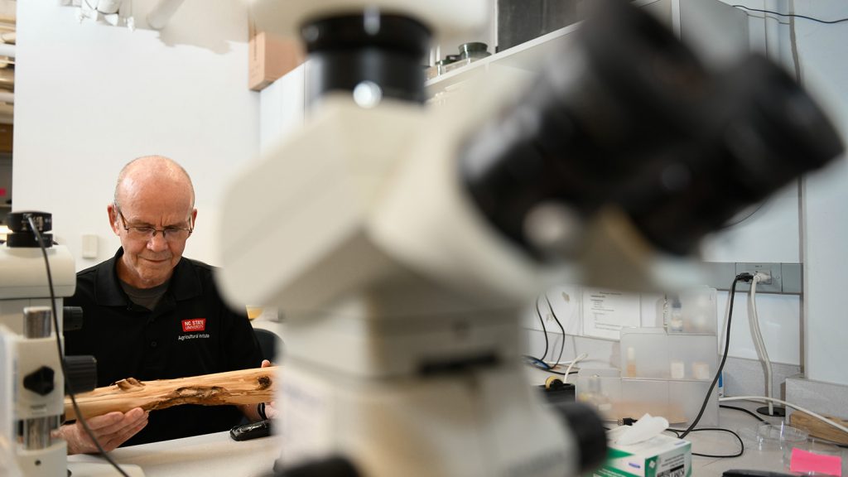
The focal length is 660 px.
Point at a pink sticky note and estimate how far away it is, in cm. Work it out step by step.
Pixel: (815, 463)
Opposite edges: (791, 459), (841, 467)
Span in the image = sqrt((841 - 791)**2 + (467 - 459)**2) = 51 px
Actual span ~ 7.2 cm
Depth = focal length * actual span / span in the image = 660 * 7.2 / 51 = 93.2 cm
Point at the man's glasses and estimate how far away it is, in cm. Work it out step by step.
Pixel: (152, 231)
Opposite edges: (124, 228), (190, 234)
Span in the image = sqrt((190 - 124)**2 + (234 - 228)**2) = 66 px
Actual span ~ 13.9 cm
Depth = focal length * actual span / span in the image = 660 * 13.9 / 66 = 139.0 cm
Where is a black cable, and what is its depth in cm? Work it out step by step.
Pixel: (725, 354)
Opposite edges: (685, 436), (746, 272)
Span in the image = sqrt((746 - 685)**2 + (436 - 272)**2) = 175 px
Actual span ~ 34.1 cm
Depth = focal length * actual span / span in the image = 660 * 34.1 / 175 = 128.6 cm
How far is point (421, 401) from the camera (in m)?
0.471
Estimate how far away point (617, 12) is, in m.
0.383
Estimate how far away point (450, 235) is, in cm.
40.5
